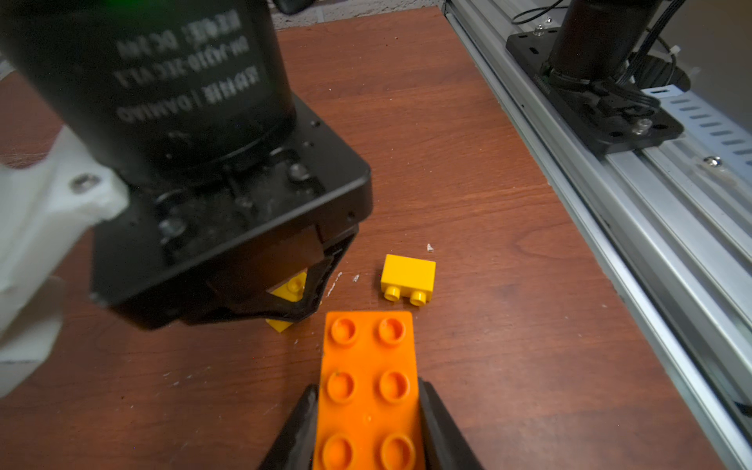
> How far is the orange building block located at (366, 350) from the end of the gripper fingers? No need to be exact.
approximately 2 centimeters
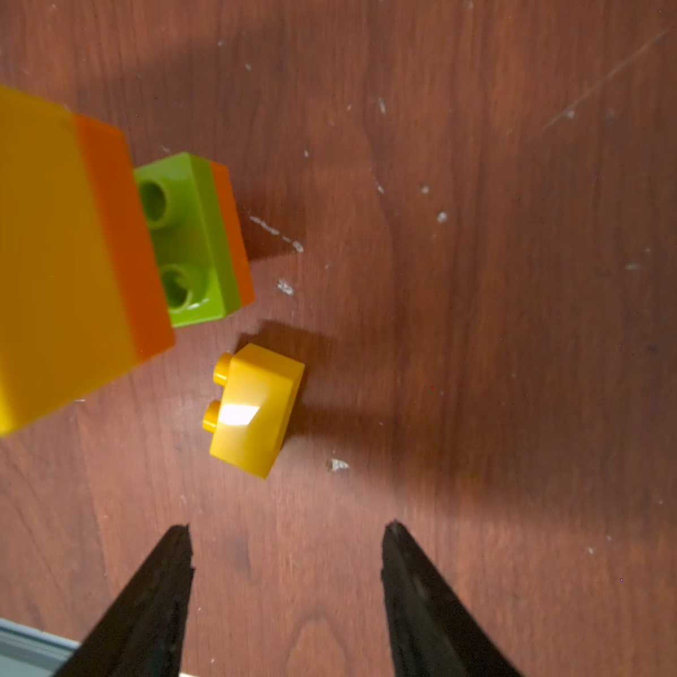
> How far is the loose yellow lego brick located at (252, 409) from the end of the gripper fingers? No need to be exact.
approximately 3 centimeters
